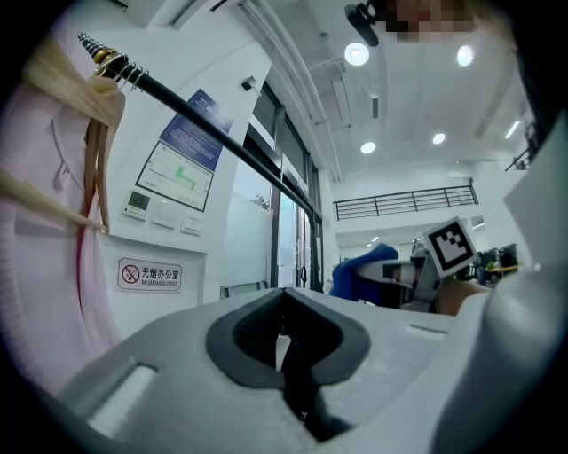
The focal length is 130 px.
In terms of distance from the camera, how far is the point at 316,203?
12.785 ft

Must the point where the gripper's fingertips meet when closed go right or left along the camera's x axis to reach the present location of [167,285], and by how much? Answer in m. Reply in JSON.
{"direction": "left", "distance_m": 0.470}

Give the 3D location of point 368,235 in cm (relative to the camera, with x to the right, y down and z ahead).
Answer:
(296.0, 36.0, 425.9)

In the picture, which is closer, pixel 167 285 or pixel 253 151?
pixel 167 285

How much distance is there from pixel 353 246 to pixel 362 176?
2.762m

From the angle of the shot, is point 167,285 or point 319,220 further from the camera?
point 319,220

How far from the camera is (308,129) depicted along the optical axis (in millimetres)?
2917

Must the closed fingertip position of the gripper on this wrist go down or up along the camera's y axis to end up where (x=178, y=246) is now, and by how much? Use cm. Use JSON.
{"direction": "down", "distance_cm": 3.1}

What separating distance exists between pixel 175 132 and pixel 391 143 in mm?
5549

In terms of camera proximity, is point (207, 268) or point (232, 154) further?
point (232, 154)

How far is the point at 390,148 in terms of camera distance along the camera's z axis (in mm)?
3557

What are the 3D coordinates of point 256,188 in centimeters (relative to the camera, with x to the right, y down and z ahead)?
(-32.7, -43.8, 153.8)

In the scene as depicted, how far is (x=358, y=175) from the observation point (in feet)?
15.125

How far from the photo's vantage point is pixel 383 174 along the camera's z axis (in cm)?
413.6

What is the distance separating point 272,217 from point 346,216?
3718 millimetres

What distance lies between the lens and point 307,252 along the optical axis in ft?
8.672

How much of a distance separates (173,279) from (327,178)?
15.222 ft

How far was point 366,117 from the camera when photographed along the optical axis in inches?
111.47

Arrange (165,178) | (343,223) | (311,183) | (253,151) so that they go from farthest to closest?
1. (343,223)
2. (311,183)
3. (253,151)
4. (165,178)

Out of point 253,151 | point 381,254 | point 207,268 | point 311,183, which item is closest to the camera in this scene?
point 381,254

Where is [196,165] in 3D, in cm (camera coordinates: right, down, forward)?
(-40.0, -27.3, 51.6)

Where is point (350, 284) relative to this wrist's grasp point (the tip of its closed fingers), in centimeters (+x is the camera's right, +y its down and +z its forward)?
(9.4, 3.9, 7.7)

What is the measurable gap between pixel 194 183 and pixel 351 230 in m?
4.664

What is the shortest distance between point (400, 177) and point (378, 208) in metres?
1.533

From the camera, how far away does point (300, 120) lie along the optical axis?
2698 millimetres

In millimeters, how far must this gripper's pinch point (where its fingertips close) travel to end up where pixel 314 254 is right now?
544

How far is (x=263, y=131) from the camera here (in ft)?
6.056
